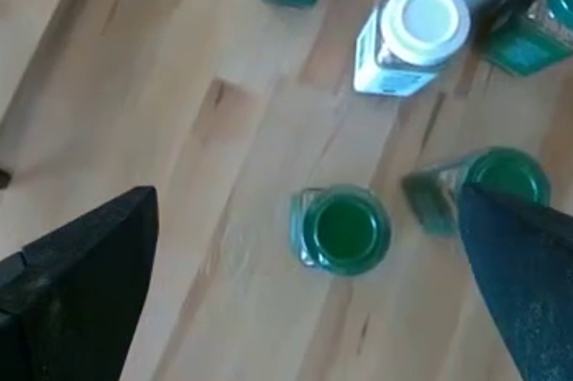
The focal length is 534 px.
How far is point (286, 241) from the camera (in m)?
0.37
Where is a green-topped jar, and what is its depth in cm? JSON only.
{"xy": [342, 227], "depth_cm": 26.4}
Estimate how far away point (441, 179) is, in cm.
30.1
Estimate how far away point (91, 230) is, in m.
0.08
